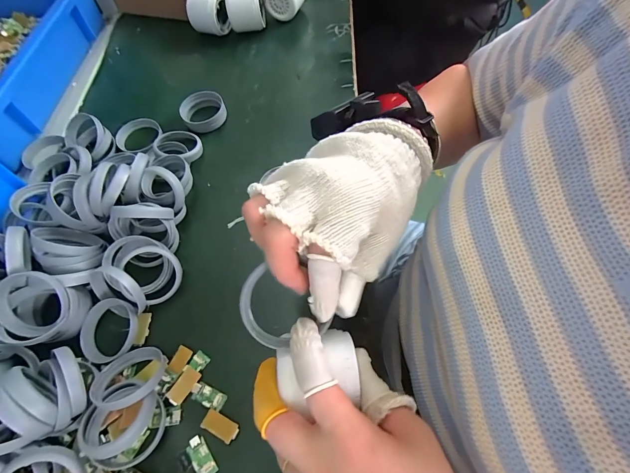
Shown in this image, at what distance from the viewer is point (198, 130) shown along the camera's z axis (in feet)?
1.44

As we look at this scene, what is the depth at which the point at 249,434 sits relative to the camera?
0.901ft

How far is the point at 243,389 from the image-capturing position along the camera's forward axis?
0.30 meters

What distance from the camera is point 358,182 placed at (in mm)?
185

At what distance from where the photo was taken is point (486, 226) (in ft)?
0.66

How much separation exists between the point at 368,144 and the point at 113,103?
17.56 inches

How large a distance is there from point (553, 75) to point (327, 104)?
0.30 metres

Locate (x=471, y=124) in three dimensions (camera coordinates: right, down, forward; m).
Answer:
(0.153, -0.109, 0.315)

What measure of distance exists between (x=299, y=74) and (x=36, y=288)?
41.5cm

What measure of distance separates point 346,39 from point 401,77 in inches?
15.10

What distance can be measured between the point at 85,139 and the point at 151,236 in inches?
8.13

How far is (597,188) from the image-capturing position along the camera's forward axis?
6.49 inches

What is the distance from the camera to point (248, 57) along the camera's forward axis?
1.678 ft

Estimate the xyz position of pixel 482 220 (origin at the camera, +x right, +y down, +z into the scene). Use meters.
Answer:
(0.107, -0.010, 0.205)

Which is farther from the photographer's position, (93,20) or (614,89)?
(93,20)

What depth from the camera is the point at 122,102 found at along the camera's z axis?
477 mm

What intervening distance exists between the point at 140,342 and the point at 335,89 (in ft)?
1.31

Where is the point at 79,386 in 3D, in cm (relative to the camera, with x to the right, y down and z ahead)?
(-20.3, 12.9, 27.8)

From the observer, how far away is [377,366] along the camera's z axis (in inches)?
14.80

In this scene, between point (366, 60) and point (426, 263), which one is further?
point (366, 60)

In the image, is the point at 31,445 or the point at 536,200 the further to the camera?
the point at 31,445

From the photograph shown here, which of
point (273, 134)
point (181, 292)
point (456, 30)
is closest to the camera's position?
point (181, 292)

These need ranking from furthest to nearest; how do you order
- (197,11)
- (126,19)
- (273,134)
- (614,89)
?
1. (126,19)
2. (197,11)
3. (273,134)
4. (614,89)
